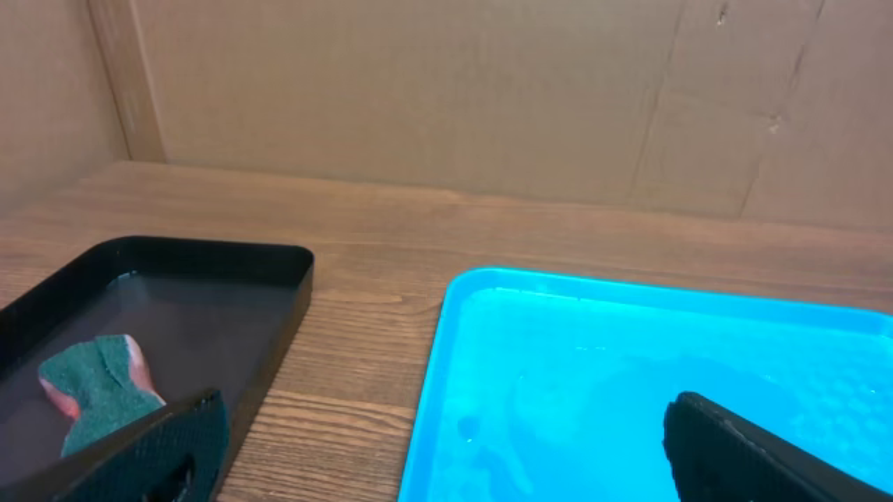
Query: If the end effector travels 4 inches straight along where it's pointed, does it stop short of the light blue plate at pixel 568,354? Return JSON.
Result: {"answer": true}
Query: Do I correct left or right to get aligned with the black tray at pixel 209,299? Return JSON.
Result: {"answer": "left"}
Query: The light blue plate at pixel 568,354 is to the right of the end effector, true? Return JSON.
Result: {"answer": true}
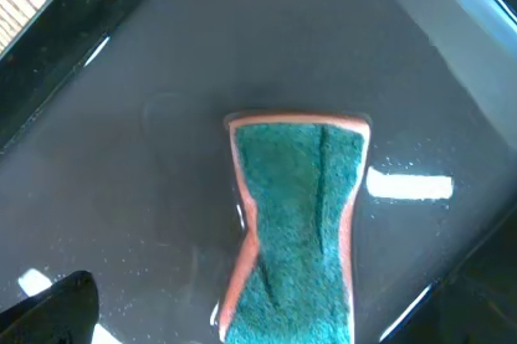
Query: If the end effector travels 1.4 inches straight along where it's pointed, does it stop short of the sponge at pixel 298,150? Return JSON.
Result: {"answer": true}
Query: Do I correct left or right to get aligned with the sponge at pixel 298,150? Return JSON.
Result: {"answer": "right"}
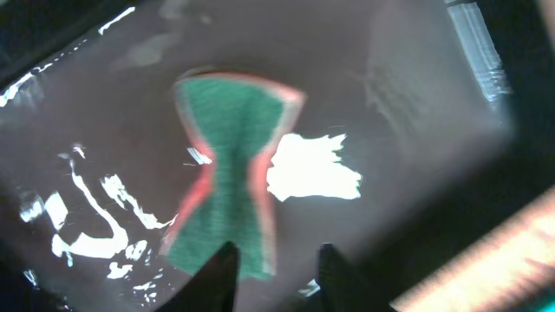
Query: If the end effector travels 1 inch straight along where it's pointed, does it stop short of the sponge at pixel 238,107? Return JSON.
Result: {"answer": true}
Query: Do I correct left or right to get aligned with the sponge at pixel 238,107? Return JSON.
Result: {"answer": "left"}
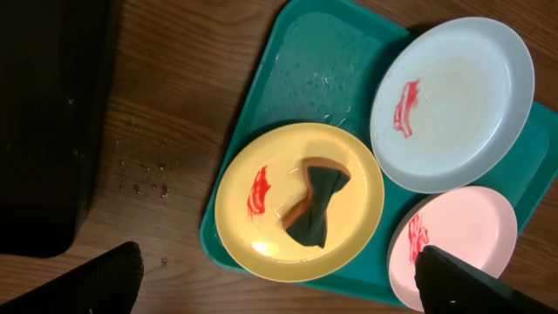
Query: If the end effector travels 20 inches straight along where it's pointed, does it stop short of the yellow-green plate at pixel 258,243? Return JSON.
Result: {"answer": false}
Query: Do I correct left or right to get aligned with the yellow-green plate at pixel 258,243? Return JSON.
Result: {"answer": "left"}
